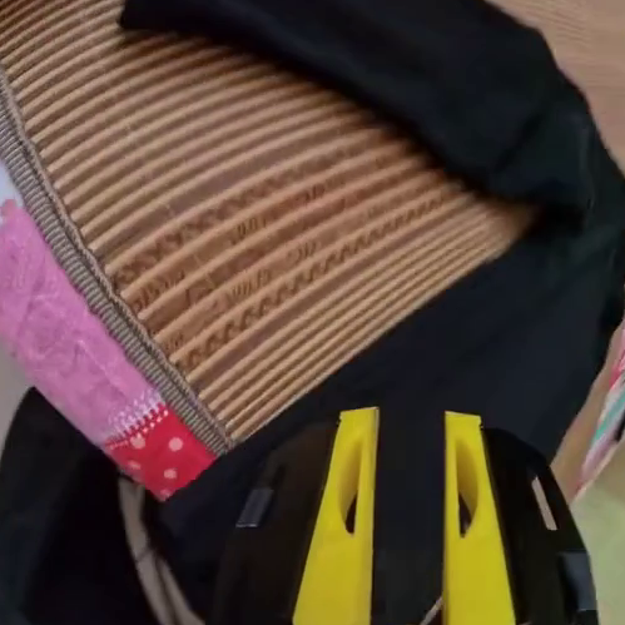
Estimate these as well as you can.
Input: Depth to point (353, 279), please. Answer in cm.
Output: 25.8cm.
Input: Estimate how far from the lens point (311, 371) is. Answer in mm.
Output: 262mm.
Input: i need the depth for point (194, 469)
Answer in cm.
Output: 24.4cm.
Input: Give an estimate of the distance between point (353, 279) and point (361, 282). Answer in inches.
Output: 0.2in.
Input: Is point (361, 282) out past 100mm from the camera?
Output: Yes.
